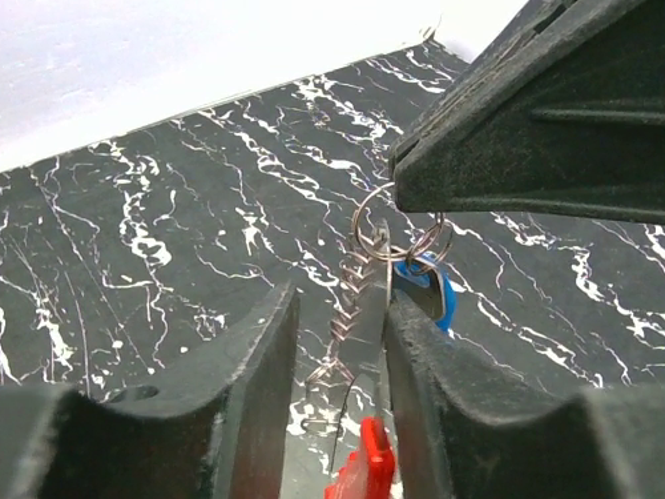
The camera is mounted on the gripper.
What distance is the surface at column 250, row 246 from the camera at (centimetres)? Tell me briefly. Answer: Close to 46.7 centimetres.
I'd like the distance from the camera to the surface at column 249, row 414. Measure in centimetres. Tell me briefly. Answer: Around 7.8 centimetres.
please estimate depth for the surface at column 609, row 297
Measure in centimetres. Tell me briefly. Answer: It's roughly 45.4 centimetres from the lens.
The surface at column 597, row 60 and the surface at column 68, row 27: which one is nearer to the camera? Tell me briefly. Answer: The surface at column 597, row 60 is the nearer one.
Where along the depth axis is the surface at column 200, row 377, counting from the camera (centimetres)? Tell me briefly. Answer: 8.3 centimetres or so.
